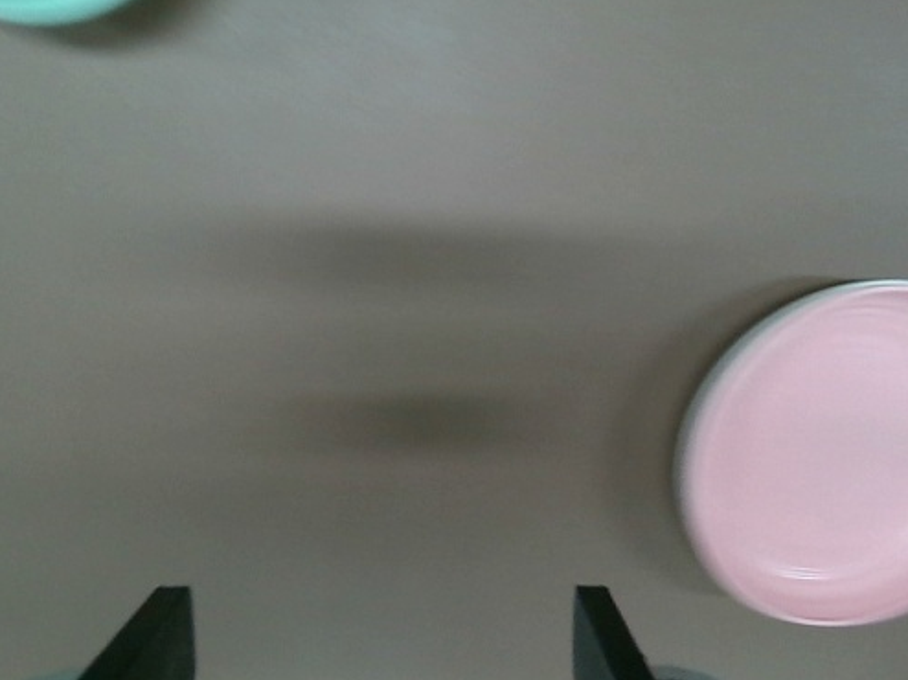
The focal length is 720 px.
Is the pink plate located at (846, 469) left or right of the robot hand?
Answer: right
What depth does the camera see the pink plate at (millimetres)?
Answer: 403
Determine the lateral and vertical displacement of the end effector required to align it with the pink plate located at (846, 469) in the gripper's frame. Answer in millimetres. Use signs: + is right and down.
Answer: [248, 33]
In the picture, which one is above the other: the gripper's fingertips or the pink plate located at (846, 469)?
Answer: the pink plate located at (846, 469)
